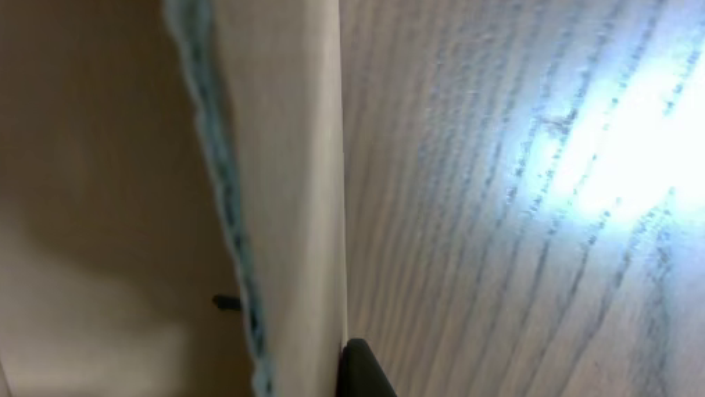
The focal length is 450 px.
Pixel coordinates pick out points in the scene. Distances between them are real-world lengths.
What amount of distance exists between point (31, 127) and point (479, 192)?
129mm

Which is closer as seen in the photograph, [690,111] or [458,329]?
[690,111]

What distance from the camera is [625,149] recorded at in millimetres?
118

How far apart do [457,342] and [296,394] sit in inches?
3.31

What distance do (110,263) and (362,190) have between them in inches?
3.26

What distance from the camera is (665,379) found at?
0.452 ft

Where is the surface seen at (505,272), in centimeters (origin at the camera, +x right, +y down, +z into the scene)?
(4.4, 2.1, 13.1)

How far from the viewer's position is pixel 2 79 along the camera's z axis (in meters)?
0.122

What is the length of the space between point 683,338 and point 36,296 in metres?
0.202

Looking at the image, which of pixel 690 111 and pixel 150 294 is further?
pixel 150 294

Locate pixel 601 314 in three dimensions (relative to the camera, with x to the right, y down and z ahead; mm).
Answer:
(72, 34, 133)

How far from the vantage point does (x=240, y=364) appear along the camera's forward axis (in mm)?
144

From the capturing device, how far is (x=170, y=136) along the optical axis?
0.123 meters

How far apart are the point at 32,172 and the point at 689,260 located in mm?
190

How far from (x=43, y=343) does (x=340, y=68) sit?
0.138m

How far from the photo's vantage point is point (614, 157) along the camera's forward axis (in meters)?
0.119

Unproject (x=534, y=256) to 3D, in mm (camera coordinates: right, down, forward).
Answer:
(51, 16, 129)

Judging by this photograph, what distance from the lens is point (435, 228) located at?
0.129 meters

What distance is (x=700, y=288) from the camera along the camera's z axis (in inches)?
5.04

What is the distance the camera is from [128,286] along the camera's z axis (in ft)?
0.457
